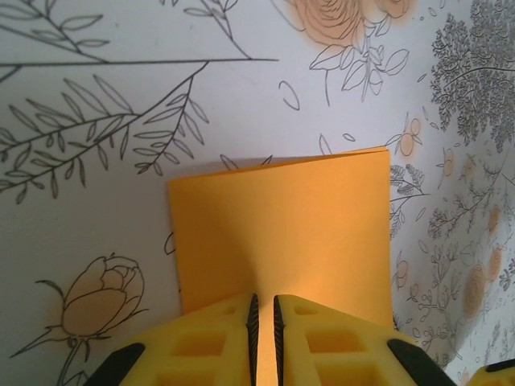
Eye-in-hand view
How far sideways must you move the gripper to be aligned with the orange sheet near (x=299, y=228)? 11 millimetres right.
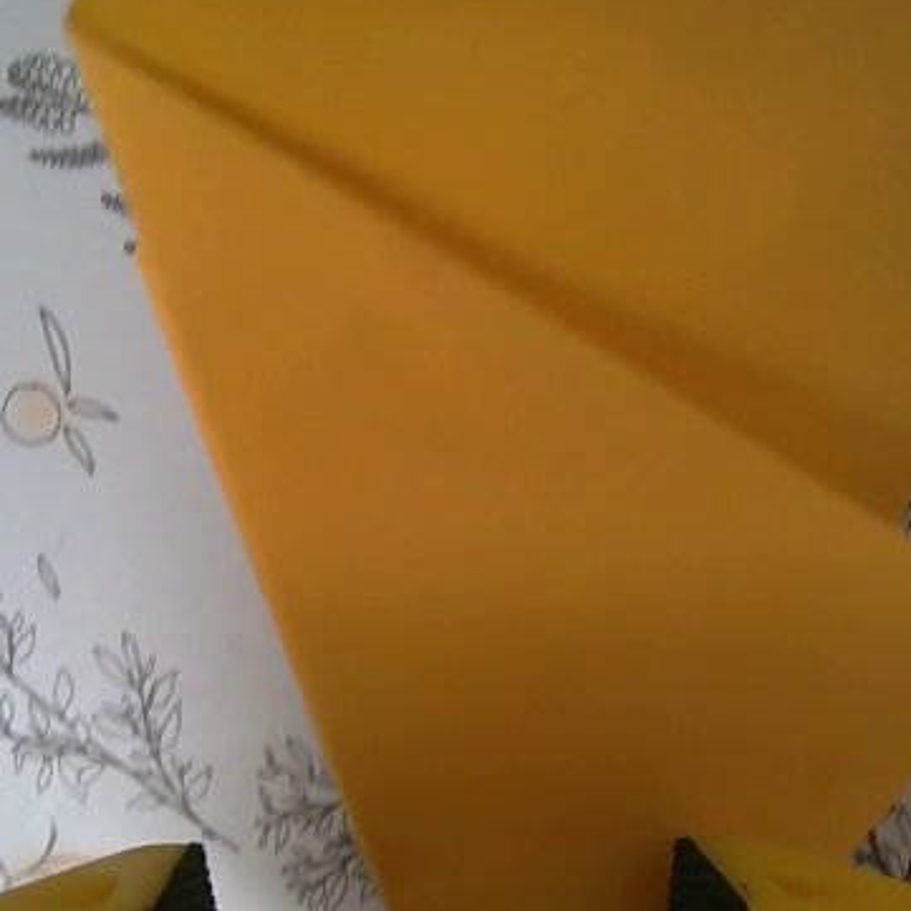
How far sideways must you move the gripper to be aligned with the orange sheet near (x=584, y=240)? 16 millimetres right.
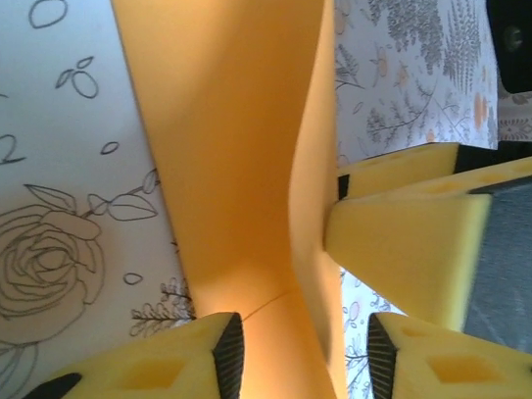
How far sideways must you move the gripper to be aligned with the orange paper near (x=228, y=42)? 22 millimetres left.
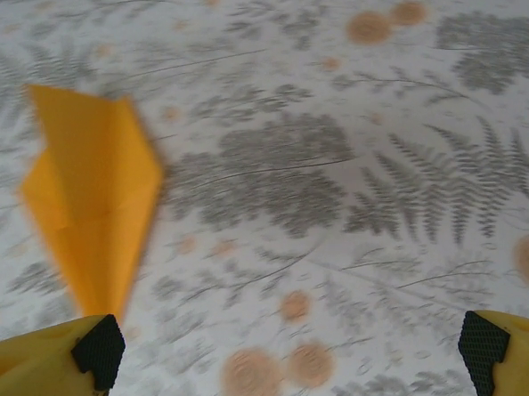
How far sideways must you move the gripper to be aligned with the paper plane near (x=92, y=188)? 147 millimetres left.
